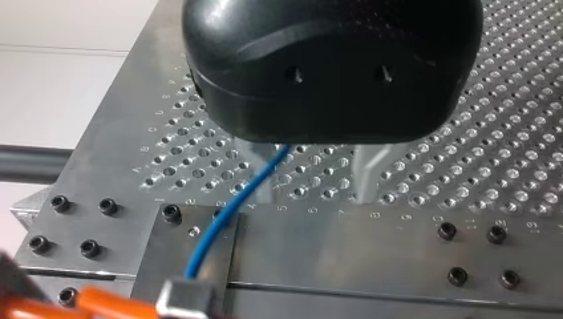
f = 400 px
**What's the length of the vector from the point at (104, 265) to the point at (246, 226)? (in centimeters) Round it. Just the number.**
8

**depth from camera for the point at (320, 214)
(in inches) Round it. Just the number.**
10

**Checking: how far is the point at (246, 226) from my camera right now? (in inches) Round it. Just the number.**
10

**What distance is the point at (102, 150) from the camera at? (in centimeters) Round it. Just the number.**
29

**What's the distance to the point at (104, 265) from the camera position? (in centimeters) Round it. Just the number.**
23

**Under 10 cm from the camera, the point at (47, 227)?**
No.

